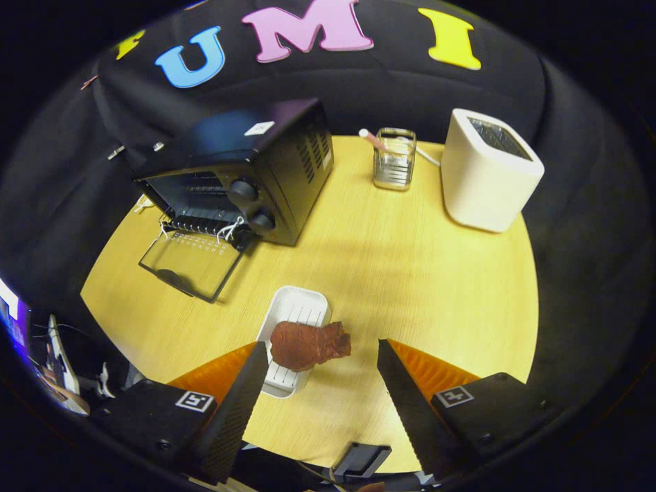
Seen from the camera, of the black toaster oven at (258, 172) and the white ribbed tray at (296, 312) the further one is the white ribbed tray.
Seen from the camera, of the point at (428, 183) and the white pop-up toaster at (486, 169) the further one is the point at (428, 183).
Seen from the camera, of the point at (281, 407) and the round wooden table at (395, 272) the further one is the round wooden table at (395, 272).
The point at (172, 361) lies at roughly 27 cm from the camera.
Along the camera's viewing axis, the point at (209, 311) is 32 cm out.
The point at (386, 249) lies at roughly 34 cm from the camera.
